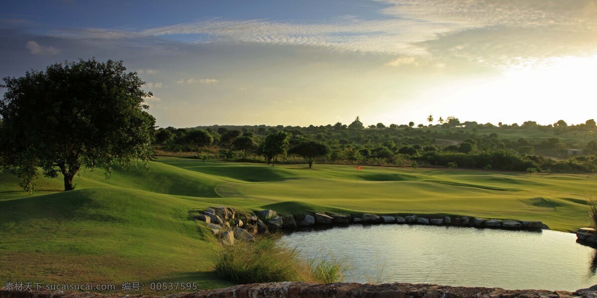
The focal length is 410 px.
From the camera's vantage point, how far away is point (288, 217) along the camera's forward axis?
21297 mm

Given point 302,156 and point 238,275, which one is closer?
point 238,275

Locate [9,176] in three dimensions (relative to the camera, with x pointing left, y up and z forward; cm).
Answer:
(1722, -165, 2458)

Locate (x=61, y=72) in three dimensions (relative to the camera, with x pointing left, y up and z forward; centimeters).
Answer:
(1195, 385, 2078)

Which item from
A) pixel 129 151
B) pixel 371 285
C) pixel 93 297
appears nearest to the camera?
pixel 371 285

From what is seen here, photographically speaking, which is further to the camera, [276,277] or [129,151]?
[129,151]

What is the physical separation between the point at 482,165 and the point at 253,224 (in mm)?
56681

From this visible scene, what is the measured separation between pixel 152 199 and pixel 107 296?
474 inches

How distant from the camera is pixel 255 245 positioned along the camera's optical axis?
11.0 metres

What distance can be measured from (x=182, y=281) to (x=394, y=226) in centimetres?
1472

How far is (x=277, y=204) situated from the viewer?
23.1 metres

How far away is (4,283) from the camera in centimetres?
791

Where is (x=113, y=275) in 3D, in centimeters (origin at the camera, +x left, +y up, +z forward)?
(395, -271, 878)

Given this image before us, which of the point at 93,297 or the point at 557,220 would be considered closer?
the point at 93,297

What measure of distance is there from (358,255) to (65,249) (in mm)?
9726

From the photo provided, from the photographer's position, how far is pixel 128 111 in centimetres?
2106

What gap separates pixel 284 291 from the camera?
5246mm

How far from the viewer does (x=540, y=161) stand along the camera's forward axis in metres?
67.6

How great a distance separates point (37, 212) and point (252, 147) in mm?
57385

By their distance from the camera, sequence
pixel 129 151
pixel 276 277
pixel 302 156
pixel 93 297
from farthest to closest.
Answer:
pixel 302 156, pixel 129 151, pixel 276 277, pixel 93 297

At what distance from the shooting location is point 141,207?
16.7 metres

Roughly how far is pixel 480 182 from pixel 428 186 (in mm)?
11244

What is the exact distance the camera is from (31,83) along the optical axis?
20031 mm
